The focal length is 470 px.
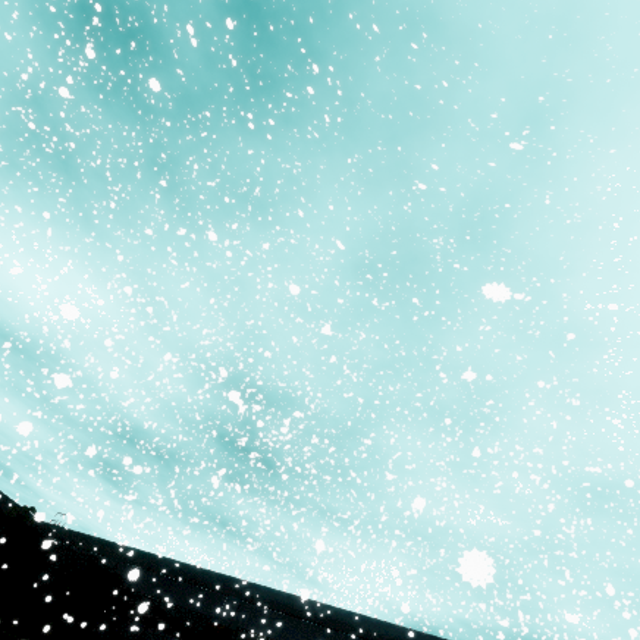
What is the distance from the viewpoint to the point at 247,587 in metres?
28.3

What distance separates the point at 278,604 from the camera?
26.7m

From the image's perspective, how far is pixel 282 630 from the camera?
2571cm

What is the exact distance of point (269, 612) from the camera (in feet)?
87.9

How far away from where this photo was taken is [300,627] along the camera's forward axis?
83.4 ft

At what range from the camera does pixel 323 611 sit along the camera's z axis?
25345mm

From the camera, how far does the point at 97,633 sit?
1197 inches

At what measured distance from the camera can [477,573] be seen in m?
2.10

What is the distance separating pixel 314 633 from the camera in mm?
24862
